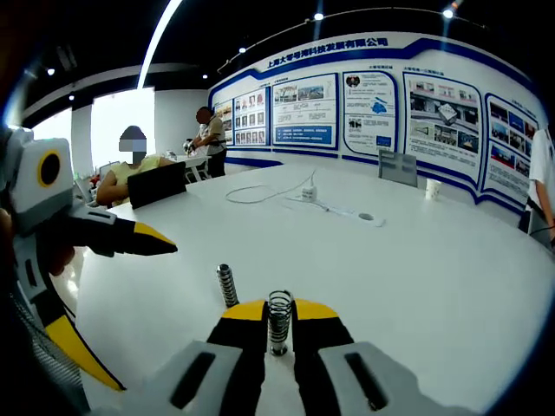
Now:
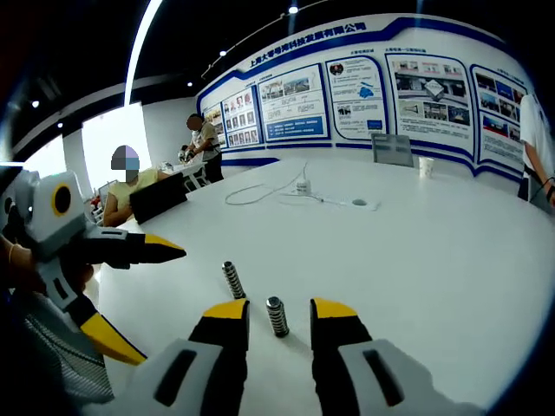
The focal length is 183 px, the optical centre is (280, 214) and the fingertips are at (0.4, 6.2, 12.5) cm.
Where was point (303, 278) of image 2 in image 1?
[298, 287]
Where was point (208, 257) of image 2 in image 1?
[202, 256]
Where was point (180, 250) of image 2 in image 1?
[171, 245]
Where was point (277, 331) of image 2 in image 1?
[274, 347]
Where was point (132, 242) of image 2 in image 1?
[120, 228]
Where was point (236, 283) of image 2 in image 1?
[230, 290]
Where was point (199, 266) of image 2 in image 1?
[191, 265]
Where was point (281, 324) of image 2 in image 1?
[282, 339]
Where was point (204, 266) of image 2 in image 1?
[197, 265]
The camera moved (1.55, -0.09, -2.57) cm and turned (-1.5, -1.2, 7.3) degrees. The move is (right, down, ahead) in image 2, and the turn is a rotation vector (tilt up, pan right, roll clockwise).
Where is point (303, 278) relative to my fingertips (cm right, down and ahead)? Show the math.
Same point in image 1: (298, 287)
Lens distortion: small
With the camera's turn undone = (298, 287) rotated by (1.5, 1.2, -7.3) degrees = (310, 279)
Shift in x = 310 - 303 = 7 px, too small to triangulate
Estimated depth: about 23.7 cm
Right of the camera: about 3.2 cm
Down from the camera: about 8.8 cm
From the fingertips = (right, down, depth) - fingertips = (3.2, 8.8, 23.7) - (0.4, 6.2, 12.5) = (2.8, 2.6, 11.2) cm
Between the fingers? no
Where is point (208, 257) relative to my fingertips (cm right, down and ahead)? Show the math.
Same point in image 1: (202, 256)
Lens distortion: small
With the camera's turn undone = (202, 256) rotated by (1.5, 1.2, -7.3) degrees = (213, 260)
Shift in x = 213 - 208 = 5 px, too small to triangulate
Estimated depth: about 30.4 cm
Right of the camera: about -13.0 cm
Down from the camera: about 7.8 cm
From the fingertips = (right, down, depth) - fingertips = (-13.0, 7.8, 30.4) - (0.4, 6.2, 12.5) = (-13.4, 1.6, 17.9) cm
Between the fingers? no
